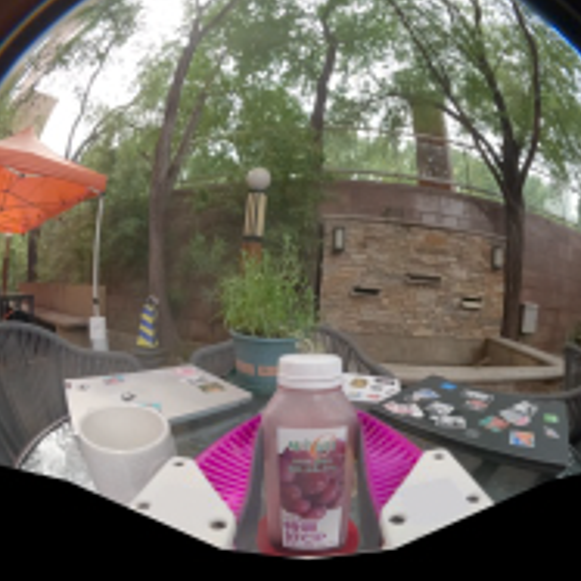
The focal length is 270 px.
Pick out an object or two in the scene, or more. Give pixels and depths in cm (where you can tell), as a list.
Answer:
- small clear bottle (312, 464)
- white cup (122, 442): 19.3 cm
- table (54, 458)
- brick wall (427, 262): 293.8 cm
- metal chair (17, 371)
- potted plant (265, 309): 50.9 cm

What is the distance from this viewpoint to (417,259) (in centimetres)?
295.4

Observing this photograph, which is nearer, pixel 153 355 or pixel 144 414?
pixel 144 414

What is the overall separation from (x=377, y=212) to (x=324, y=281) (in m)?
1.044

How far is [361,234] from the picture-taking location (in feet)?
9.964

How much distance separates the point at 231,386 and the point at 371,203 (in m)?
3.035

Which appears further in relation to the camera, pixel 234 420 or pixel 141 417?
pixel 234 420

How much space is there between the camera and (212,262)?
9.118 feet

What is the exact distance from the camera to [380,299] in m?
3.033

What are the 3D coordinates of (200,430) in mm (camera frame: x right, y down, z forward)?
(-135, 199, 341)

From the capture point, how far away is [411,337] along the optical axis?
2.982m

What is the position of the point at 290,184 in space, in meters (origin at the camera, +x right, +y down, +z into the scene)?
(-0.014, -1.159, 2.821)

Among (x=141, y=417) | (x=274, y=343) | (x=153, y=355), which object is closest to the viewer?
(x=141, y=417)

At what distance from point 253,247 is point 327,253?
3.066 ft

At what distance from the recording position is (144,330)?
2751 mm

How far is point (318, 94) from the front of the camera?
276.0 centimetres

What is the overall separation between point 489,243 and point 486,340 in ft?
4.180

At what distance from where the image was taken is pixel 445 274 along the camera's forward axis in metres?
2.907
